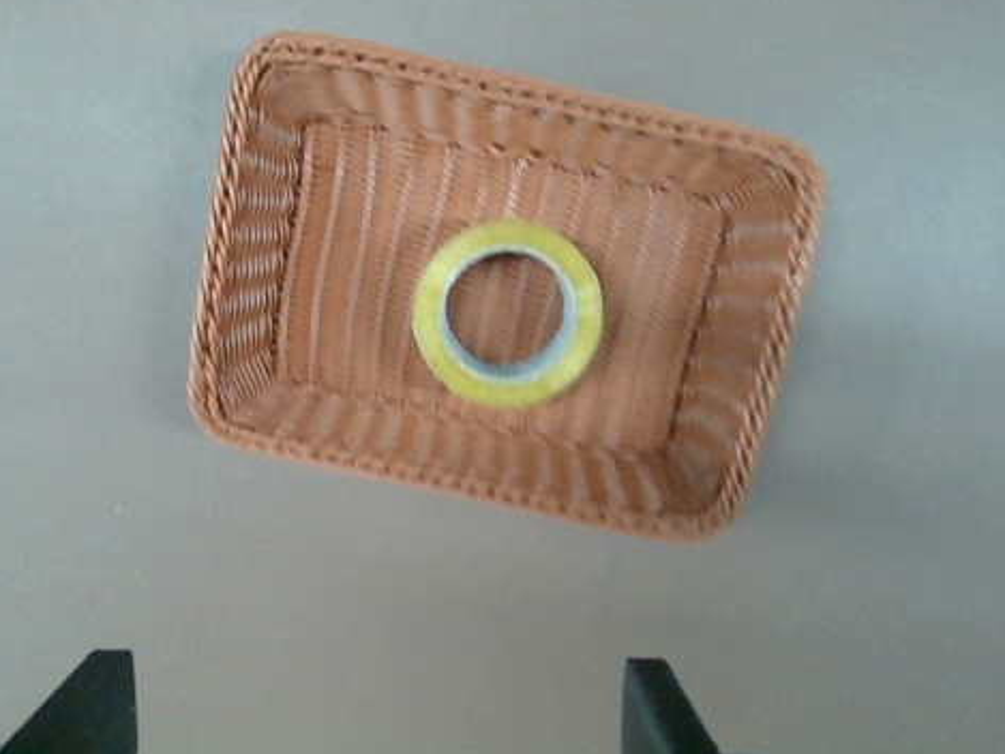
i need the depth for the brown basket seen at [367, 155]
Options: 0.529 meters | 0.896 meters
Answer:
0.529 meters
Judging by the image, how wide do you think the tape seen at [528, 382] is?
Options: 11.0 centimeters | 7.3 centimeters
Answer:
11.0 centimeters
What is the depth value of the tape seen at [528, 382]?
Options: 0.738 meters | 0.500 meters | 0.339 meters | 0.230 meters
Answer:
0.500 meters
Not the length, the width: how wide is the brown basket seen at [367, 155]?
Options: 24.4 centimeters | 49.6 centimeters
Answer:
24.4 centimeters
